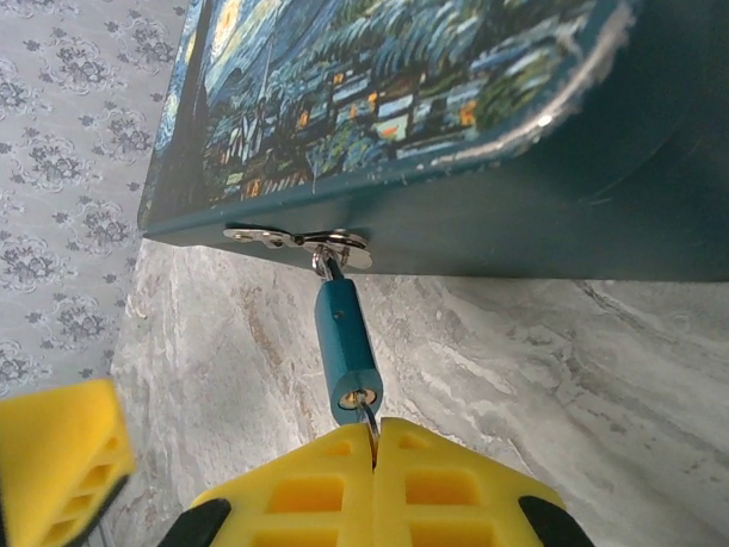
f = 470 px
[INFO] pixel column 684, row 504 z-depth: 8.7cm.
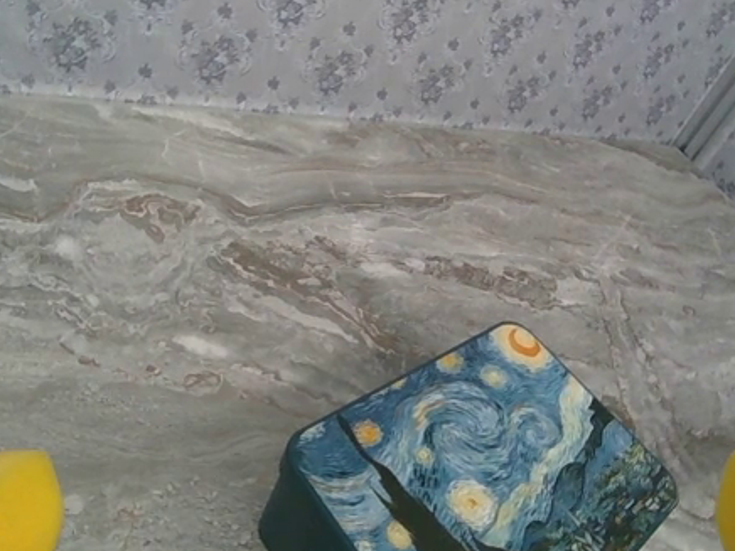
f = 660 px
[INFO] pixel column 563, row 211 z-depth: 64.7cm.
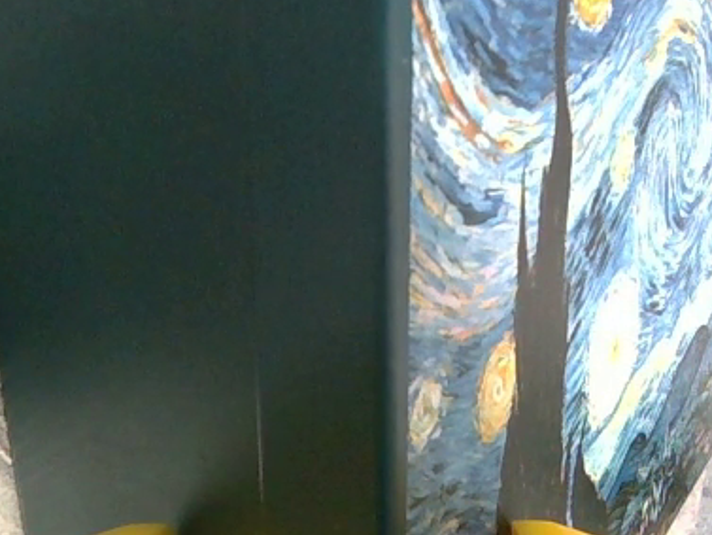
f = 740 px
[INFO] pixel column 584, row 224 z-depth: 9.8cm.
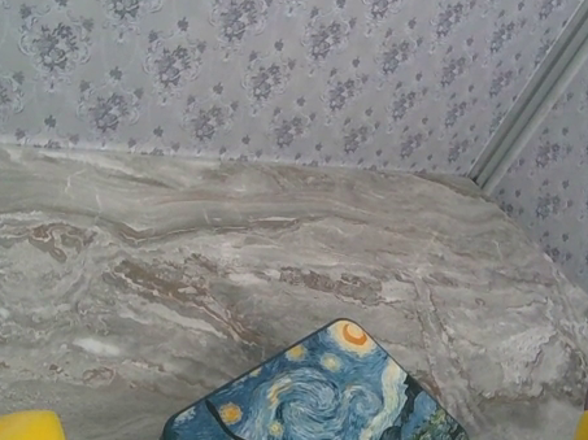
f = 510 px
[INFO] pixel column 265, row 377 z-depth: 31.5cm.
